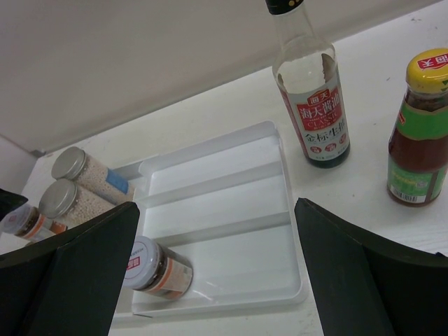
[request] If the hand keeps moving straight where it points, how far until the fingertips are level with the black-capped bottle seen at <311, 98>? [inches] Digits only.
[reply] 6.2
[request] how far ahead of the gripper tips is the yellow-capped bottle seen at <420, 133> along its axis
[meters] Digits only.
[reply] 0.083
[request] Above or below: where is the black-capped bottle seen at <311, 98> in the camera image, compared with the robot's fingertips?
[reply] above
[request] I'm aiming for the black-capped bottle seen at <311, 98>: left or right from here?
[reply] right
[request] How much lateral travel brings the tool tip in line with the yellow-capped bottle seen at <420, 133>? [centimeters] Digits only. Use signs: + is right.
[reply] +16.4
